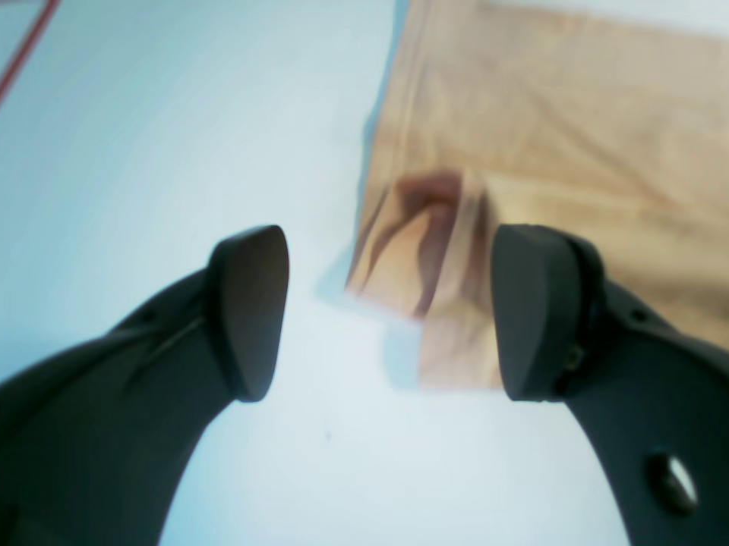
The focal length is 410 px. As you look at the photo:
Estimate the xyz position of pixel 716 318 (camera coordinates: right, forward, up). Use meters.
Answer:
(0.178, 0.192, -0.023)

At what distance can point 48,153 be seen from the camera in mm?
251

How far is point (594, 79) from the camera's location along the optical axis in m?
0.26

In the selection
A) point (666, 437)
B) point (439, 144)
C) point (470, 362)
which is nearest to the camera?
point (666, 437)

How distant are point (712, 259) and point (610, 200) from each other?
0.06 m

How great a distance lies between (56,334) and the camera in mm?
207

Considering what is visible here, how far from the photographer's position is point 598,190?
0.741 ft

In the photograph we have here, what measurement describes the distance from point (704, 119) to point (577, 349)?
264 mm

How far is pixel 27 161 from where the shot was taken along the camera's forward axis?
0.25m

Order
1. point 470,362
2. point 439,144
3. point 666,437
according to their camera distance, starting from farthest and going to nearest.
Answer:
point 439,144 → point 470,362 → point 666,437

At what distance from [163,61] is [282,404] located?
0.24 meters

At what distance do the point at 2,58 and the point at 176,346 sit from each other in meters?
0.32

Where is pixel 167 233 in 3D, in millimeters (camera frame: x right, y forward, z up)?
(-103, 228, 21)

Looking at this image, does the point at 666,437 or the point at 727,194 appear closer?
the point at 666,437

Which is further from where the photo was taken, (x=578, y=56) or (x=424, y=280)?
(x=578, y=56)

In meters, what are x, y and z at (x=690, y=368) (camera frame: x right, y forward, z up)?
(0.049, 0.058, -0.015)

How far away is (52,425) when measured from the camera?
0.189 feet

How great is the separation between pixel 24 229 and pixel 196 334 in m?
0.21

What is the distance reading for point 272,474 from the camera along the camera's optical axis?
175 mm

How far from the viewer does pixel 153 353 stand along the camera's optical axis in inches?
2.86

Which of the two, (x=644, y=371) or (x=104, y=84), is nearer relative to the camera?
(x=644, y=371)

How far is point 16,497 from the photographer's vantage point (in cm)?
5.2

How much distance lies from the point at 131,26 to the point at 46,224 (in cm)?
15.6
